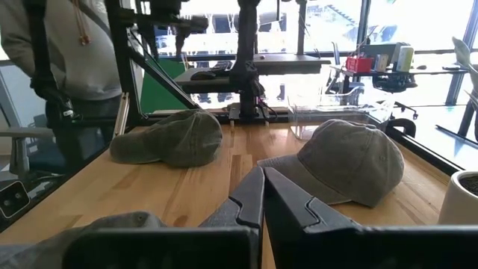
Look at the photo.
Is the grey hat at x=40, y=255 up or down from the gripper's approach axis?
Down.

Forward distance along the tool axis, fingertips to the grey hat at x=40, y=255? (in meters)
0.076 meters.

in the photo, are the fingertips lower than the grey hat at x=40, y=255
No.

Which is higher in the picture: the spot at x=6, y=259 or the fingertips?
The fingertips.

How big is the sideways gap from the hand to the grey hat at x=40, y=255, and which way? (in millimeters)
Left: 204 millimeters.

